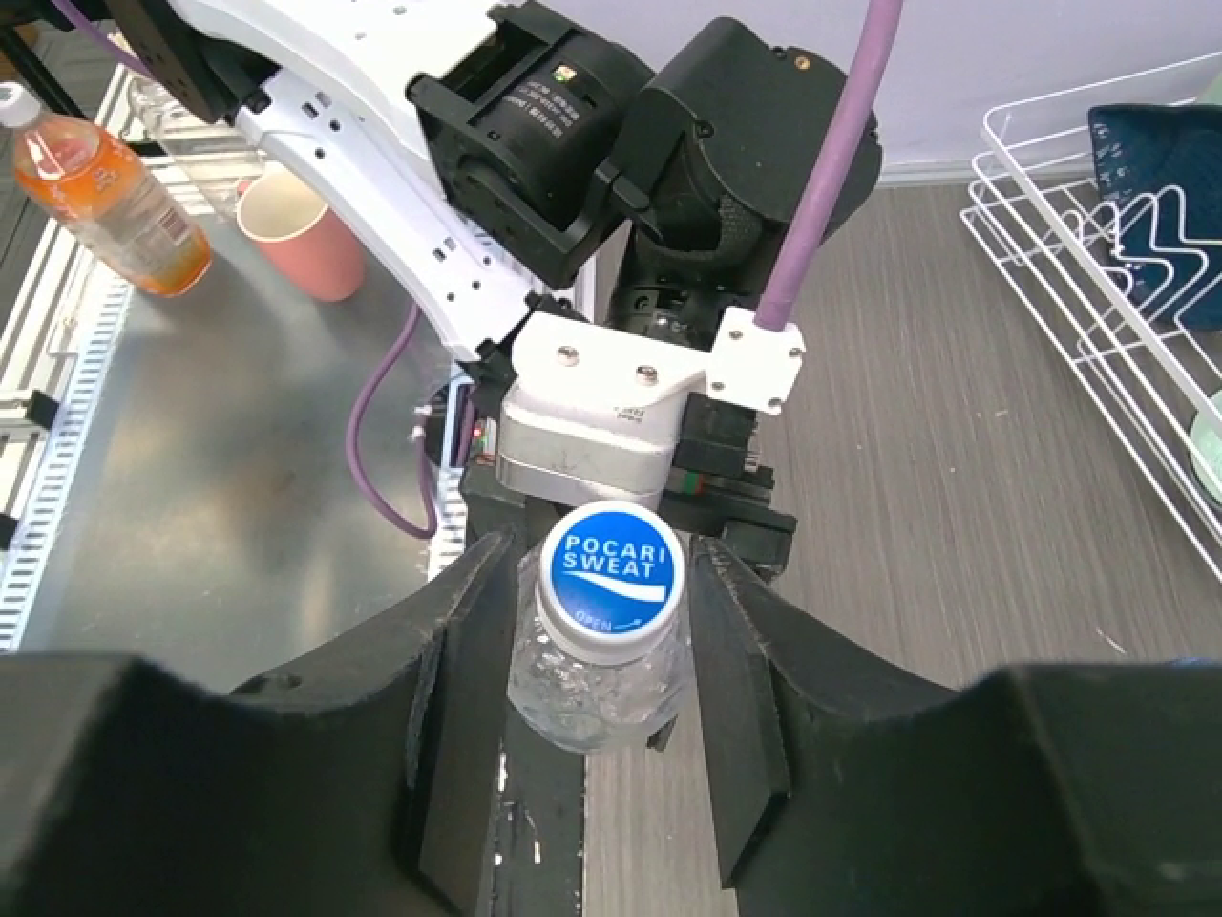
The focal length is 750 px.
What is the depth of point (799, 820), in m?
0.064
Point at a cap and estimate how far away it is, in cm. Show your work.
Position in the image: (613, 572)
Endpoints: (611, 501), (611, 663)
Span in the image = 663 - 501 = 162 px
Physical span: about 3.1 cm
Depth = focal length * physical span / span in the image = 750 * 3.1 / 162 = 14.4 cm
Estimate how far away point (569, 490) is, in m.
0.180
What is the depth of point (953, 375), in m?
0.620
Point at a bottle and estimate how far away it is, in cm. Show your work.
Position in the image: (79, 170)
Endpoints: (62, 223), (128, 149)
Span in the image = sqrt((128 - 62)^2 + (223 - 149)^2) = 99 px
Physical span: about 8.5 cm
Depth = focal length * physical span / span in the image = 750 * 8.5 / 99 = 64.4 cm
